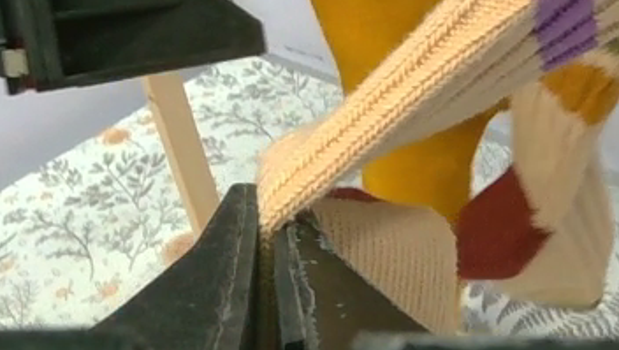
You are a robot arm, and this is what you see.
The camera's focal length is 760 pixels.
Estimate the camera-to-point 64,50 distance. About 25.7cm.
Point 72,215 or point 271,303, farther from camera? Point 72,215.
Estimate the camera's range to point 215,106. About 79.0cm.
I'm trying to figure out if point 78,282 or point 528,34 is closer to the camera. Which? Point 528,34.
